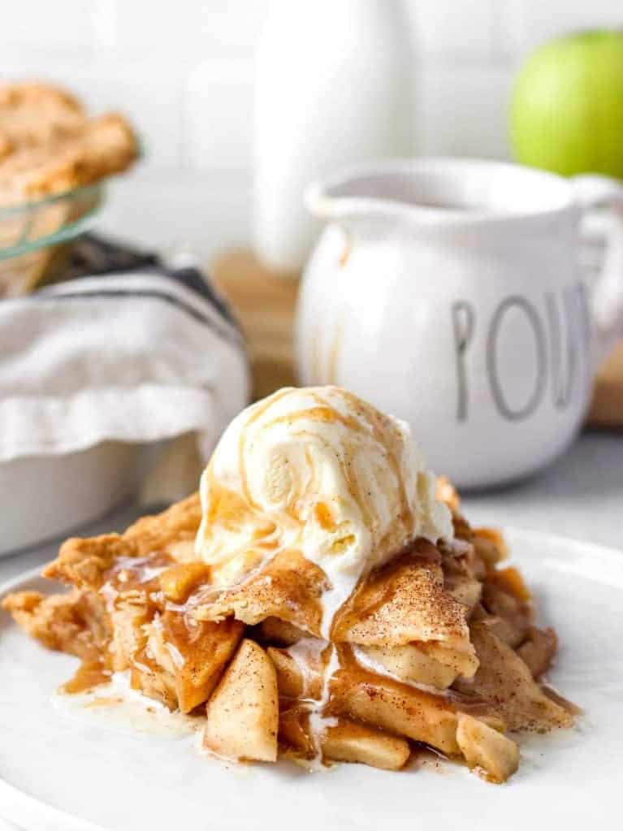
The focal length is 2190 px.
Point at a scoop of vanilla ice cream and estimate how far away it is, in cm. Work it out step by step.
Pixel: (316, 489)
Edges: (201, 494), (433, 481)
Size in pixels = √((433 - 201)² + (494 - 481)²) = 232 px
Real size ≈ 5.5 cm
Distance = focal length · real size / size in pixels = 2190 · 5.5 / 232 = 51.9 cm
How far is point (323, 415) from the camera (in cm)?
51.7
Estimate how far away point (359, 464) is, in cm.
51.7
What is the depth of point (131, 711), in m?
0.509
